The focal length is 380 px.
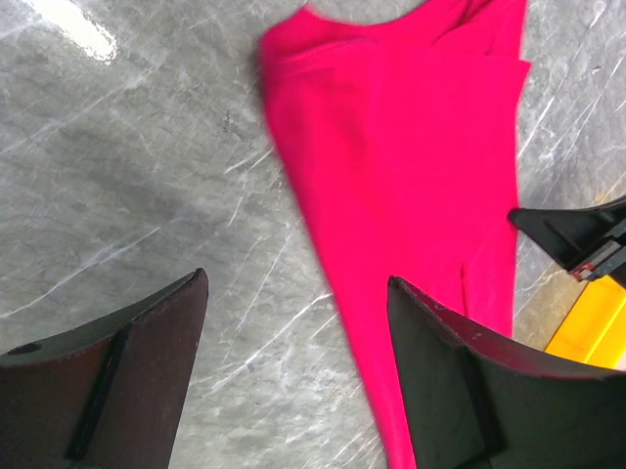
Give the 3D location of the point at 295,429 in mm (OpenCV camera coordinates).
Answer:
(-15, 178, 351)

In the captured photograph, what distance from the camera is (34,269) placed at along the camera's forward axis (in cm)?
18.8

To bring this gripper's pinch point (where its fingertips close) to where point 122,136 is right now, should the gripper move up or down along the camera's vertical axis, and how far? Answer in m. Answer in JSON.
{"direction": "up", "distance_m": 0.068}

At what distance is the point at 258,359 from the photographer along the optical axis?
29.5 cm

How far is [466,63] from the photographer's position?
0.31m

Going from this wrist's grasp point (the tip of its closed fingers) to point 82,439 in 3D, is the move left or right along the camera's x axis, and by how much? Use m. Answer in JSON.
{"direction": "left", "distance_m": 0.037}

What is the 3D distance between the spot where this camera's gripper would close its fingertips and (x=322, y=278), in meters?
0.16

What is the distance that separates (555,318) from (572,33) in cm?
46.8

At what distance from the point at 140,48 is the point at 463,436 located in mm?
202

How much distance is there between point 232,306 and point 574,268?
34.0 centimetres

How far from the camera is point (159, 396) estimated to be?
0.10 metres

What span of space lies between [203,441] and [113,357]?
9.91 inches

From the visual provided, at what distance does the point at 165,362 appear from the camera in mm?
108

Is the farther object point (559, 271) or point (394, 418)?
point (559, 271)

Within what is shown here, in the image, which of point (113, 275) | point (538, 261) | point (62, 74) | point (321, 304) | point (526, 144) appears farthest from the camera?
point (538, 261)

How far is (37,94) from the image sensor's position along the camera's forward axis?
166 mm

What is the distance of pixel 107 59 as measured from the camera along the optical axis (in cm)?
17.6

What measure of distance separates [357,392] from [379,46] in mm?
314

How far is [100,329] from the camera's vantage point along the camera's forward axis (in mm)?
88

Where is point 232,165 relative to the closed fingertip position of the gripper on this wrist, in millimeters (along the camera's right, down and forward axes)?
(-42, -60, 80)

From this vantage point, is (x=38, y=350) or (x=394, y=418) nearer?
(x=38, y=350)

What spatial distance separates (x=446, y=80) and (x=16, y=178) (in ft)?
0.95

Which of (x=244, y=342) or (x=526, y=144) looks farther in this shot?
(x=526, y=144)

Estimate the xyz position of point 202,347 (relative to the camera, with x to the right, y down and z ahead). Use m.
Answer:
(-0.074, 0.076, 0.261)

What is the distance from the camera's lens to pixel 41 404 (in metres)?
0.06

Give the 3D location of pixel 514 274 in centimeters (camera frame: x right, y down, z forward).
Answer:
(25.9, 4.7, 48.5)

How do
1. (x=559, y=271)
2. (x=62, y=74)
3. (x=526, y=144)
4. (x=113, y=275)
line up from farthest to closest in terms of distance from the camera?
(x=559, y=271) > (x=526, y=144) > (x=113, y=275) > (x=62, y=74)
